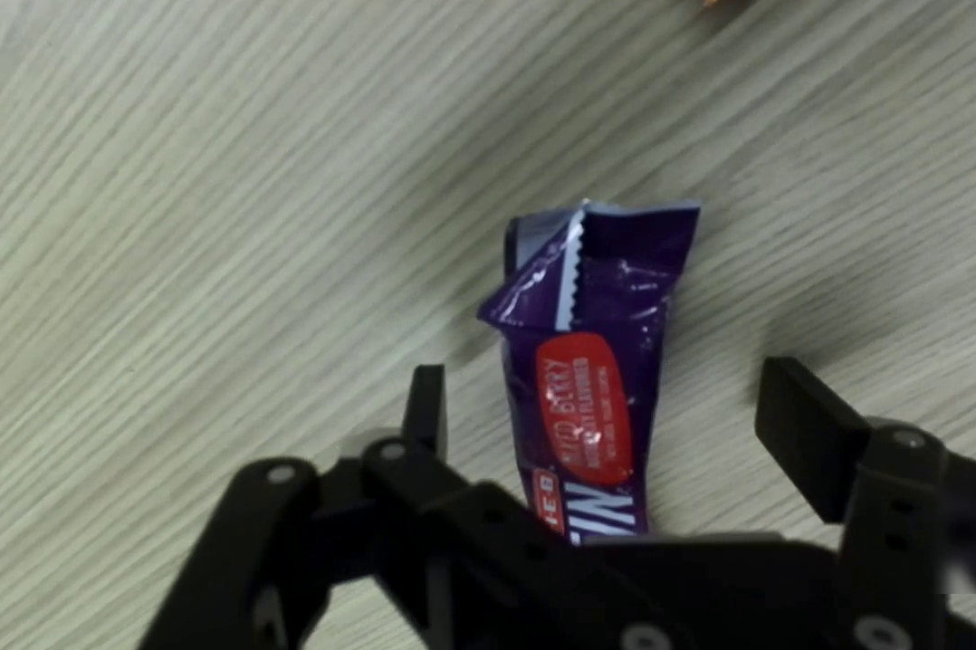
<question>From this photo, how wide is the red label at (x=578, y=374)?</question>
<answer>19 mm</answer>
